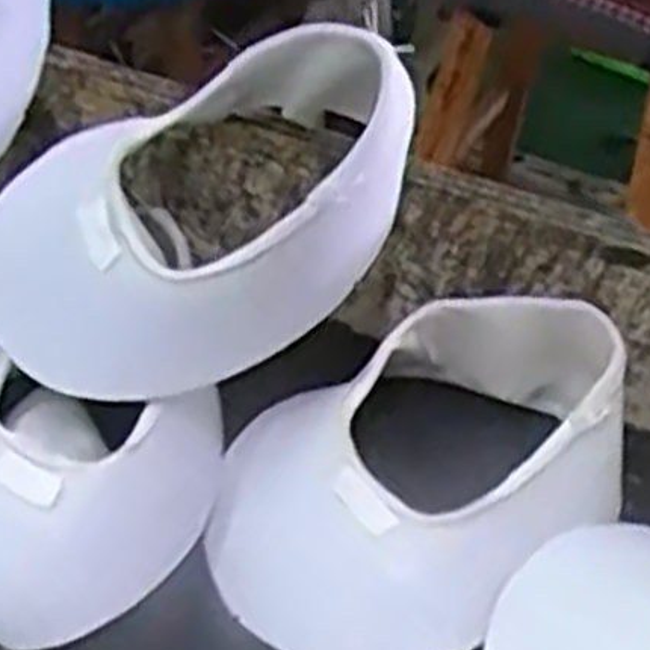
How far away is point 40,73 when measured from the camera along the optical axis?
471 millimetres

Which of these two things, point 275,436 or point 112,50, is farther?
point 112,50

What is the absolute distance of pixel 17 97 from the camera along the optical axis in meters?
0.460

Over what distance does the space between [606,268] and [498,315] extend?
1.78 inches

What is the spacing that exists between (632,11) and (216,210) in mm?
716

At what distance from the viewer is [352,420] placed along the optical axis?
1.483ft

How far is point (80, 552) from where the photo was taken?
41.7cm

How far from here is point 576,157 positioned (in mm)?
1695

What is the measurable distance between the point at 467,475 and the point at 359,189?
139mm

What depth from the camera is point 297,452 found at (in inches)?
17.48

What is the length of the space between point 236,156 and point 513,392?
14.6cm

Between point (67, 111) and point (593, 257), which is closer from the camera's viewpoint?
point (593, 257)

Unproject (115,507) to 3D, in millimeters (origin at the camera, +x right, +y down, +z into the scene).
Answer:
(-75, 65, 421)

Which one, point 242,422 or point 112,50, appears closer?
point 242,422

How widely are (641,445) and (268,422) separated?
153mm

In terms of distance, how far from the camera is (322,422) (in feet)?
1.475

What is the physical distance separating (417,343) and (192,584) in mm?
126

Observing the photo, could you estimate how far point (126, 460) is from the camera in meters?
0.424

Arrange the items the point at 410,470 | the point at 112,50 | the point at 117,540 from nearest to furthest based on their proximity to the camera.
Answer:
1. the point at 117,540
2. the point at 410,470
3. the point at 112,50

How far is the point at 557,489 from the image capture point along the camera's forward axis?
42.9cm

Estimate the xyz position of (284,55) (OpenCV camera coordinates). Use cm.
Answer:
(-1.4, -9.7, 41.6)

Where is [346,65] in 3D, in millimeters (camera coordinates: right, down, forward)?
(8, -93, 414)

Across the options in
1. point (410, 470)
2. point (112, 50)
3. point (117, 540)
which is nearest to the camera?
point (117, 540)
